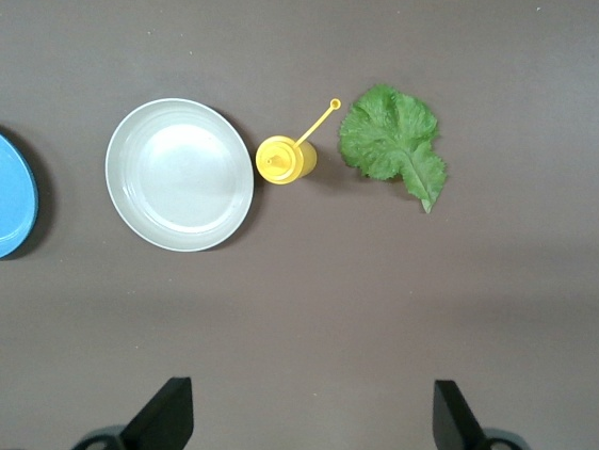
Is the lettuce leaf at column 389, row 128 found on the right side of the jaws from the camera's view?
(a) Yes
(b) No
a
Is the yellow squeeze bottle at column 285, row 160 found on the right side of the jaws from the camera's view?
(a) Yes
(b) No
b
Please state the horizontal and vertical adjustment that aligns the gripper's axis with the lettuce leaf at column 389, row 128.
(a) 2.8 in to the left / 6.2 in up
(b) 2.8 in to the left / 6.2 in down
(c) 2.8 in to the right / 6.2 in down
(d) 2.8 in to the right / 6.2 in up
d
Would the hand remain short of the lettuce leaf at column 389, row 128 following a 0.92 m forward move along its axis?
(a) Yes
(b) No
b
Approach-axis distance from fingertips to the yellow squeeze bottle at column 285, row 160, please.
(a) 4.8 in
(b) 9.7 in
b
